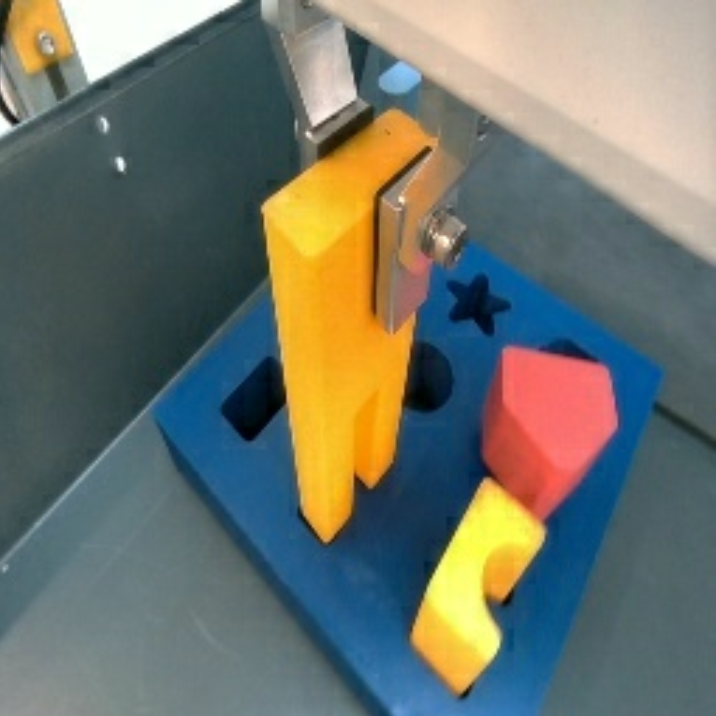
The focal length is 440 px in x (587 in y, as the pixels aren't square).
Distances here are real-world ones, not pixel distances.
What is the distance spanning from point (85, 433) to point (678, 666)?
0.37m

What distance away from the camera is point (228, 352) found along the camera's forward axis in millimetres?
277

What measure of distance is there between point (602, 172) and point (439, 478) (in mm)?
187

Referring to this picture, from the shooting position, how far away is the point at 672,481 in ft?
0.98

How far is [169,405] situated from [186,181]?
0.12 metres

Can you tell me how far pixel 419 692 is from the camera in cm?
19.1

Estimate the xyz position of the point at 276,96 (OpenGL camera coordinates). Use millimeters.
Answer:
(-64, 154, -341)

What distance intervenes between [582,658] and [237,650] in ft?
0.63

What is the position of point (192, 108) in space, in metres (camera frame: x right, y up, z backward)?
(-0.111, 0.125, -0.289)

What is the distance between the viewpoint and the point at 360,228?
11.6cm

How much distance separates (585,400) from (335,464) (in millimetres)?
120

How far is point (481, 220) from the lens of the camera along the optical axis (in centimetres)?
37.1

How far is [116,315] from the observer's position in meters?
0.28

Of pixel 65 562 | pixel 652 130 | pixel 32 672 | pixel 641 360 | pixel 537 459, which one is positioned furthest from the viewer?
pixel 641 360

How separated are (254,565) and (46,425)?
0.467 feet

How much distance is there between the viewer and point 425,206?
113 mm

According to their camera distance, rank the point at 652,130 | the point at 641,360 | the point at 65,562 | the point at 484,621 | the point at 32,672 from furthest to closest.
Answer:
the point at 641,360 > the point at 65,562 > the point at 32,672 > the point at 484,621 > the point at 652,130

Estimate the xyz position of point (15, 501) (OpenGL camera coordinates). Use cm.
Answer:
(-20.6, -6.5, -25.7)

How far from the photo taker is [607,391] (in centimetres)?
20.9

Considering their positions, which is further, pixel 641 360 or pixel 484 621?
pixel 641 360

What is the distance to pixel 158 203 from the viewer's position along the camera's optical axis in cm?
28.7

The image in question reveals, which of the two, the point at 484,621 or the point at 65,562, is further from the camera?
the point at 65,562

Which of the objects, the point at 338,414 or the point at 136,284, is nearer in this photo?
the point at 338,414
